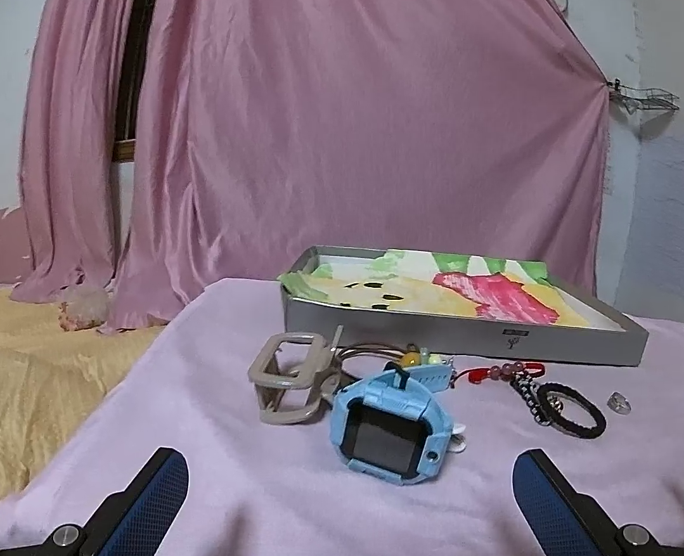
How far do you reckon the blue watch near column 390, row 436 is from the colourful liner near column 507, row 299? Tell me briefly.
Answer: Looks like 360 mm.
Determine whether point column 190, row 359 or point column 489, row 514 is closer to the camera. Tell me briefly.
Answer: Point column 489, row 514 sits closer.
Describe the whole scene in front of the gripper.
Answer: A surface covered with a pale lilac cloth holds a light blue watch, a beige strap-like item, some beaded pieces and a black ring-shaped band. Behind them is a shallow grey box with a colourful painted-looking sheet inside. A large pink curtain hangs across the background.
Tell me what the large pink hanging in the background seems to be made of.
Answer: It seems to be made of fabric.
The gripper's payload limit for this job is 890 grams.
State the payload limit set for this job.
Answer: The payload limit is 890 grams.
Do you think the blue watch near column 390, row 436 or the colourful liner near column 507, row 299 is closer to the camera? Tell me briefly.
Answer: Looks like the blue watch.
